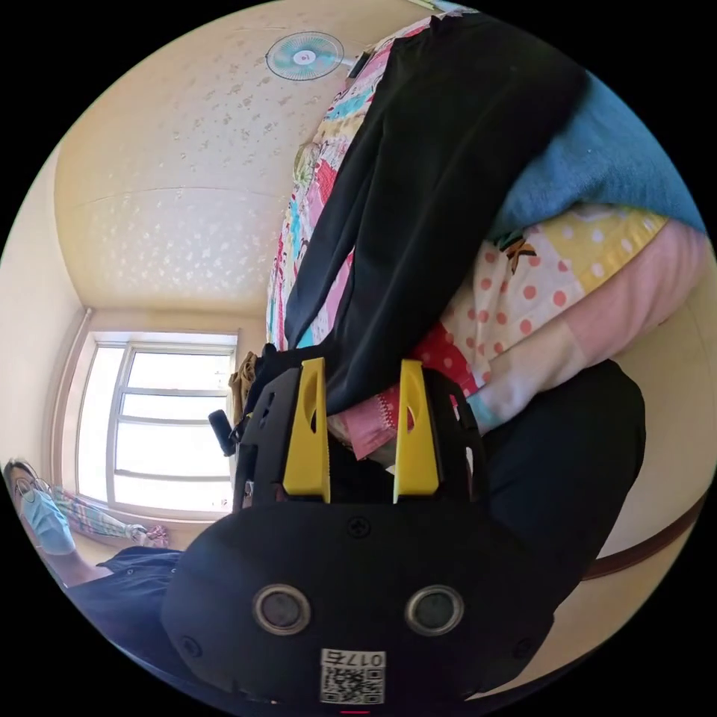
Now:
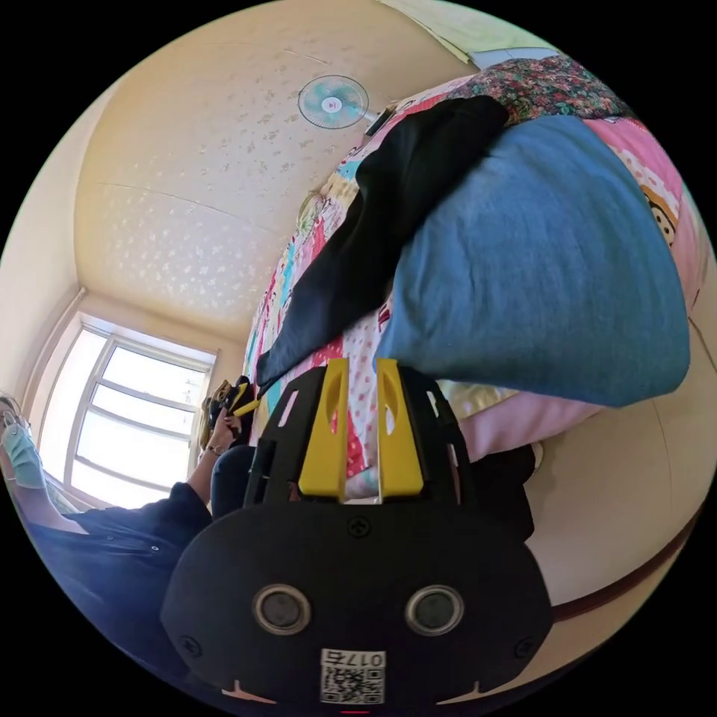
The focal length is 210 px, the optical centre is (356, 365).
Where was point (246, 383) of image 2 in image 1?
[271, 350]
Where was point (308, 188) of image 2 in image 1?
[299, 142]
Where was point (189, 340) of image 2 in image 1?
[207, 326]
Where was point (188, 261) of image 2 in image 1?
[188, 247]
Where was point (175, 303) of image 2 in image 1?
[185, 294]
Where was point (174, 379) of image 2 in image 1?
[200, 369]
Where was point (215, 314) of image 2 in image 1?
[228, 294]
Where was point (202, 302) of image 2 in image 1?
[212, 286]
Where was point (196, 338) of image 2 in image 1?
[213, 323]
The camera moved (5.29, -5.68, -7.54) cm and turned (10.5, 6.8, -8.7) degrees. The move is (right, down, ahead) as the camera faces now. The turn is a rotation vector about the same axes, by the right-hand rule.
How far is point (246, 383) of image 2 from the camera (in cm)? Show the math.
Match in image 1: (271, 350)
Lens distortion: too large to triangulate
Depth ≈ 88.6 cm
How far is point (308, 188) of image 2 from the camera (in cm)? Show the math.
Match in image 1: (299, 142)
Lens distortion: too large to triangulate
Depth ≈ 106.7 cm
